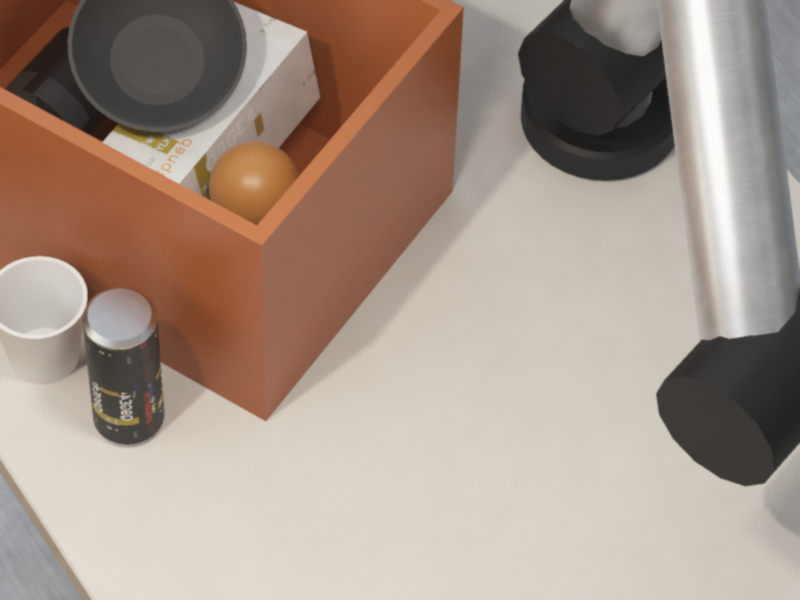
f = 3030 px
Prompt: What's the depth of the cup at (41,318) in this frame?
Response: It's roughly 2.28 m from the lens.

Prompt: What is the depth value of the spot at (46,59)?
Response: 2.35 m, roughly.

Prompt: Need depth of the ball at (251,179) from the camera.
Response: Estimated at 2.17 m.

